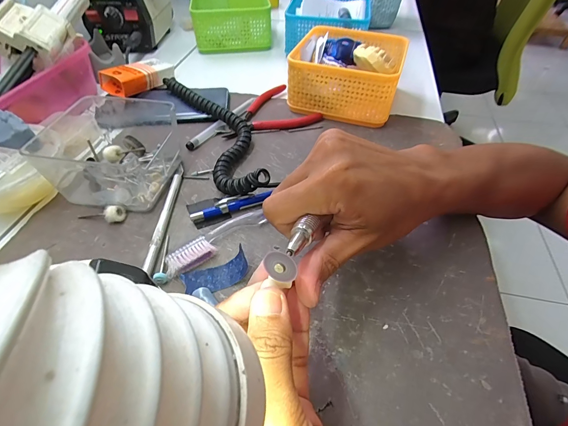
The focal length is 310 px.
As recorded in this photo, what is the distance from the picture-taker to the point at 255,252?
25.6 centimetres

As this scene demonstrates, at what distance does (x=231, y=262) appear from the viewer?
0.808ft

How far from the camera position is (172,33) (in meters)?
0.60

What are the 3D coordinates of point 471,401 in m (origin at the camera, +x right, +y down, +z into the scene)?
(0.112, 0.113, 0.187)

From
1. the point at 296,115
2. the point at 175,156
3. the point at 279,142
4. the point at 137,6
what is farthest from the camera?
the point at 137,6

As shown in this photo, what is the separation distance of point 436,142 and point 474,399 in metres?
0.27

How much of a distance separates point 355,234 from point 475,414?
0.13 m

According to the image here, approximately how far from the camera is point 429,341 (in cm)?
21.0

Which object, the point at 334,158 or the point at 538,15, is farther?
the point at 538,15

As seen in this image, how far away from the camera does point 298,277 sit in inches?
6.52

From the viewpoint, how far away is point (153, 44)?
1.711 feet

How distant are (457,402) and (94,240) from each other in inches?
11.45

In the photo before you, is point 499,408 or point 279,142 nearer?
point 499,408

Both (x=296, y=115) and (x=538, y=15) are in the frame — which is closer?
(x=296, y=115)

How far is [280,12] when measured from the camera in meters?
0.71

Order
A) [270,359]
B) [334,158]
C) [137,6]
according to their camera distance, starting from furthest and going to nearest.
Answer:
1. [137,6]
2. [334,158]
3. [270,359]

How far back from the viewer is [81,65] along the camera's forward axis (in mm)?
393

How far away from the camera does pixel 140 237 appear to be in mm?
266

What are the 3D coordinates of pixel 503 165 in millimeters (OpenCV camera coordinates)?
(187, -41, 264)

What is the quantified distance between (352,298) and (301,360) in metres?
0.08

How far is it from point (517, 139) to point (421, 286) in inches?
105.96

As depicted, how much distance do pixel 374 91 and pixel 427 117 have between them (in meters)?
0.09

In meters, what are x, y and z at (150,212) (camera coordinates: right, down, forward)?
(-0.122, 0.000, 0.285)
